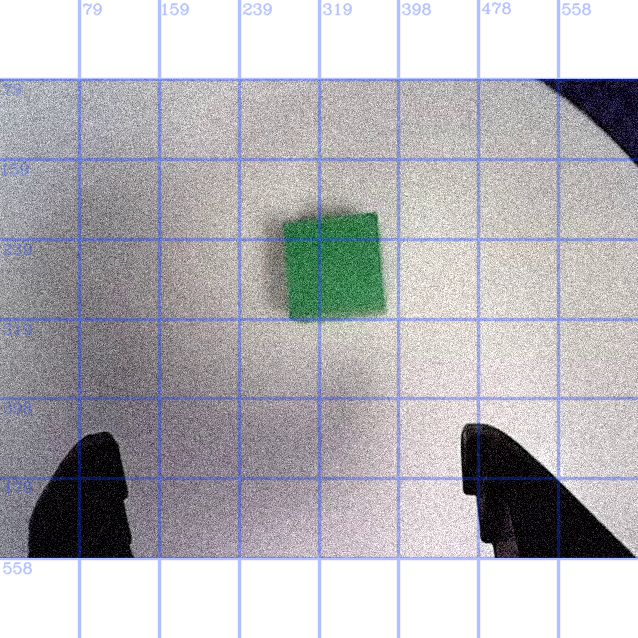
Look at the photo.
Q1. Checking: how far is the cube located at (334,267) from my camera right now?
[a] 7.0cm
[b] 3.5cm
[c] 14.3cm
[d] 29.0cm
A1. c

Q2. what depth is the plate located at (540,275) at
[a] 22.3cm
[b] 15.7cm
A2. b

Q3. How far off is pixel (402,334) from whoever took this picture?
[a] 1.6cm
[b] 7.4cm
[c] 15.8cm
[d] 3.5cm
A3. c

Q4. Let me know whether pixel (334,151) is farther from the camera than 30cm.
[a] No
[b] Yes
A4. a

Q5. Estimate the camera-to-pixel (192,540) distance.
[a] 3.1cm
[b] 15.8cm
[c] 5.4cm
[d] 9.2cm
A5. b

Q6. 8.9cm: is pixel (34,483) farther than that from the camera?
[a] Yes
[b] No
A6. a

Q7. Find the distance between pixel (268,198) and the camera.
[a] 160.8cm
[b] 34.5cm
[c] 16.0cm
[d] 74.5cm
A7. c

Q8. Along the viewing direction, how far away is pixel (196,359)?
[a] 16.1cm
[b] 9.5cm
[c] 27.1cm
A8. a

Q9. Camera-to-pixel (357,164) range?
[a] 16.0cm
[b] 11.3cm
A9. a

